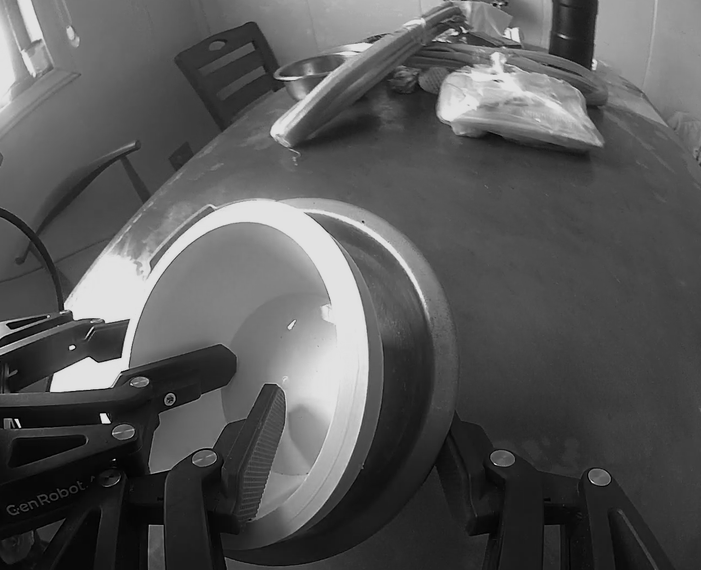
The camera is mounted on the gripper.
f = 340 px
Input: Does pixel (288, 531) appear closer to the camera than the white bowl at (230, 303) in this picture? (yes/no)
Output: yes
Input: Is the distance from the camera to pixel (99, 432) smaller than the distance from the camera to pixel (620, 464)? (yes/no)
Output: yes
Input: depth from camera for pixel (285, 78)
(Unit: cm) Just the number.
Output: 45.2
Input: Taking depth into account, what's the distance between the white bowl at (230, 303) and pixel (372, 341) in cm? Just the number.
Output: 8.2
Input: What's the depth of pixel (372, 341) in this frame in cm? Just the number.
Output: 7.7
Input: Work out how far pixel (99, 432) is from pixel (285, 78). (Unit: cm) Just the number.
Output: 53.2
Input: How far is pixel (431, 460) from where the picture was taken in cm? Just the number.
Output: 8.3
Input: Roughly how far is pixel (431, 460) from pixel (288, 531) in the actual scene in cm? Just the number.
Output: 4.4
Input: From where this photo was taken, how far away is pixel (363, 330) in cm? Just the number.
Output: 7.6
